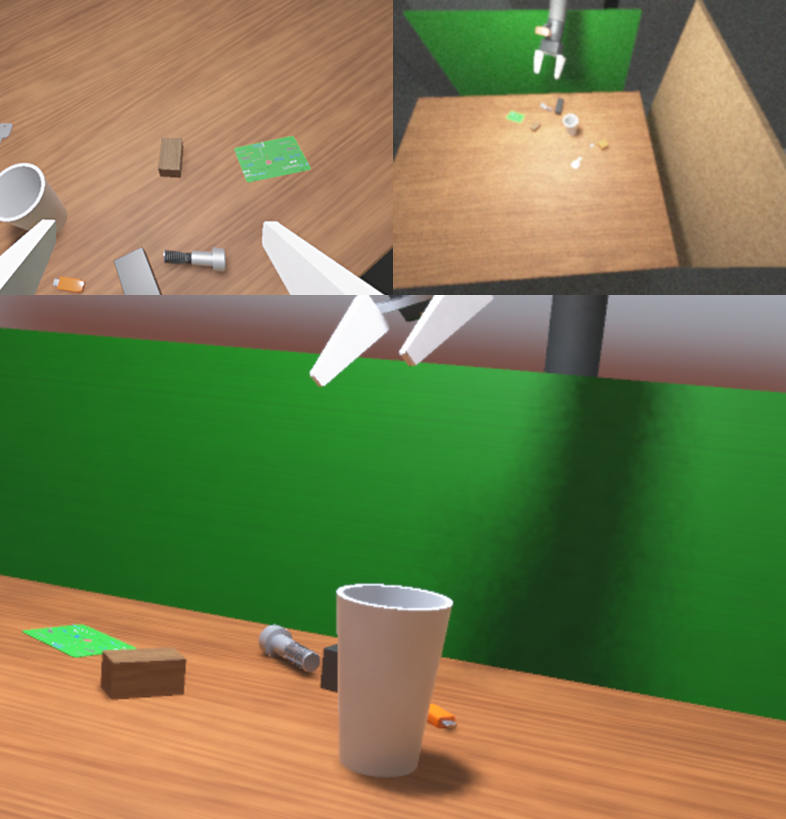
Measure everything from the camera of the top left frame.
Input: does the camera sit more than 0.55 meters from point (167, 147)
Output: Nope
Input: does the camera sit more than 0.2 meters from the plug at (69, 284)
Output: Yep
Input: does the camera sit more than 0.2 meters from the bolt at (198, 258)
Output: Yep
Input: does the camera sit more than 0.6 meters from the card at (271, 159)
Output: Nope
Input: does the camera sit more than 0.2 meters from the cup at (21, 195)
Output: Yep
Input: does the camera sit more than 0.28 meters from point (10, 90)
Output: Yep
